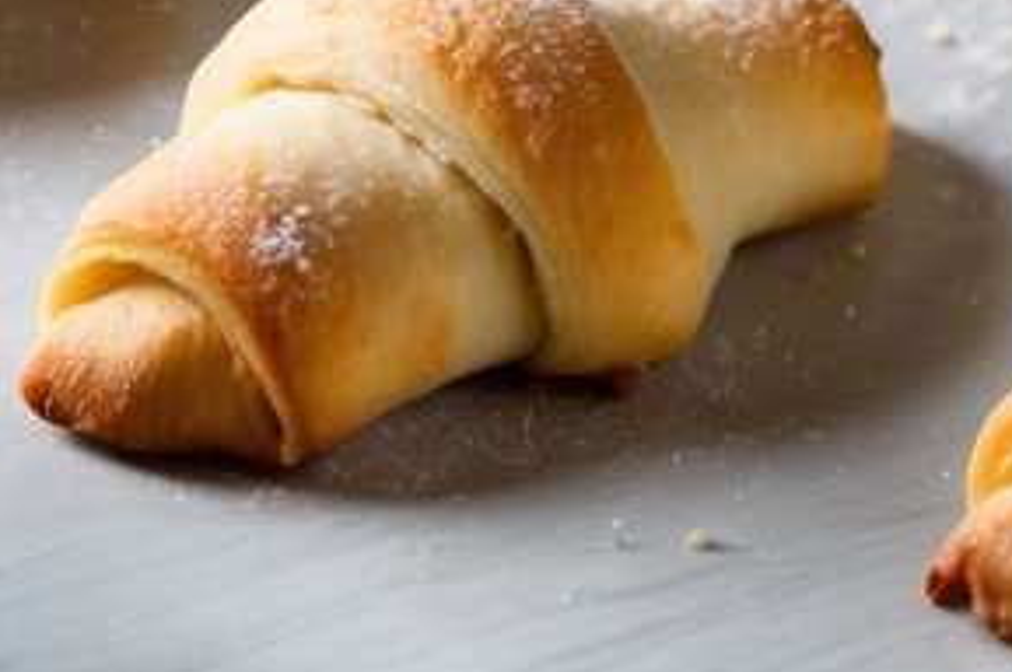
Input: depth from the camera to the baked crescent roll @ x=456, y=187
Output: 0.99m.
